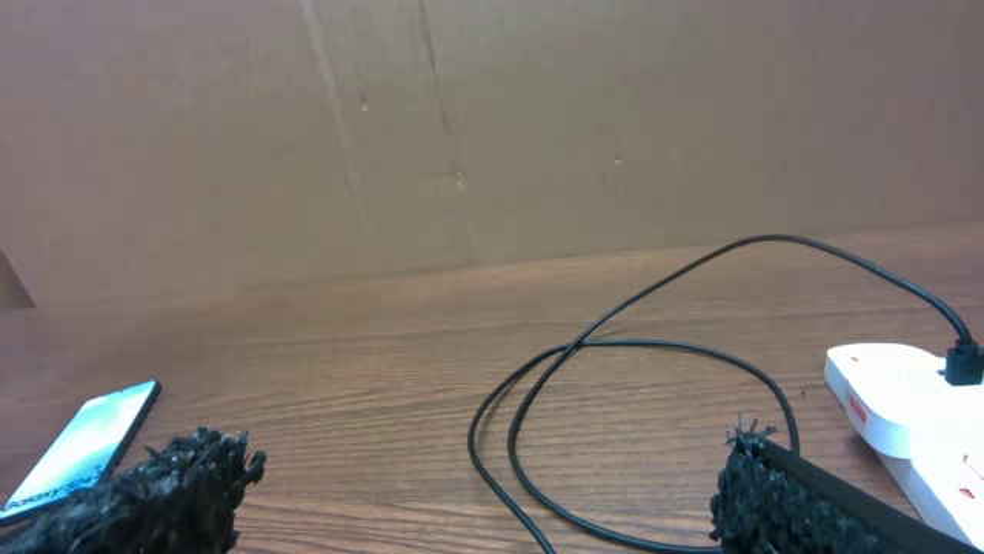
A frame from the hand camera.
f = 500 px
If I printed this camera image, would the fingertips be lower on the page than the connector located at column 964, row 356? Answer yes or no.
Yes.
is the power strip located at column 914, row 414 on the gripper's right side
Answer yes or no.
Yes.
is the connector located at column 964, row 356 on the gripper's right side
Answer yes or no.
Yes.
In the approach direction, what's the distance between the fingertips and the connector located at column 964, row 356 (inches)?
5.5in.
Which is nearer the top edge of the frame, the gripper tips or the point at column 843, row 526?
The gripper tips.
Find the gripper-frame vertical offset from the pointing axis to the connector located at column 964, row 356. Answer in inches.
Down 2.7in.
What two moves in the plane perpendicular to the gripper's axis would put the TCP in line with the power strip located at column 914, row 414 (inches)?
Right 8.7in and down 4.0in.
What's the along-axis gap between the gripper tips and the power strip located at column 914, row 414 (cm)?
13.3cm.
